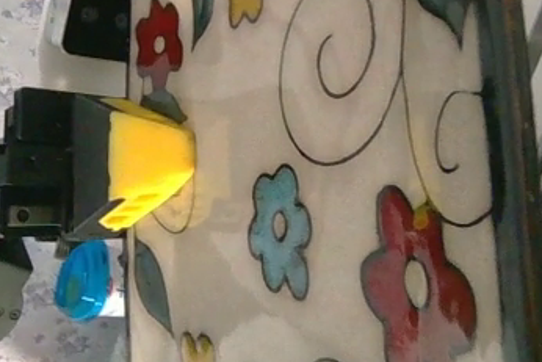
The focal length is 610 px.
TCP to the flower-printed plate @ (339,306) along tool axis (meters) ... 0.037
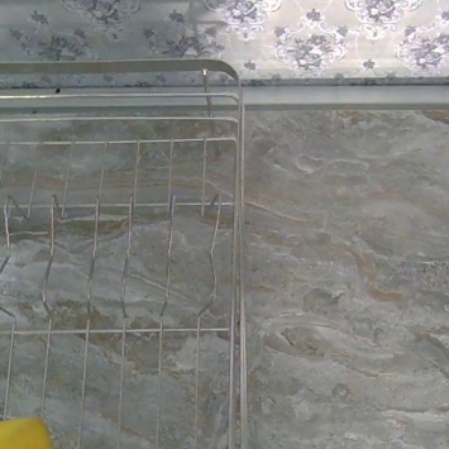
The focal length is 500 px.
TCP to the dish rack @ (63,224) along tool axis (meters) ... 0.347
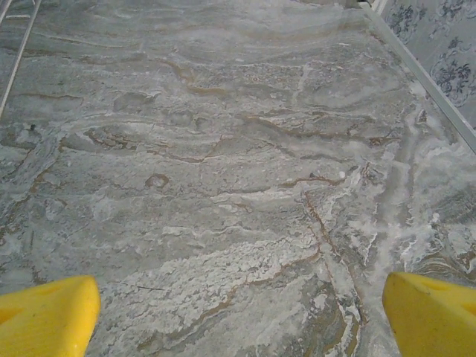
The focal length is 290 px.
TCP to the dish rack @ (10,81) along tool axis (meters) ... 0.173
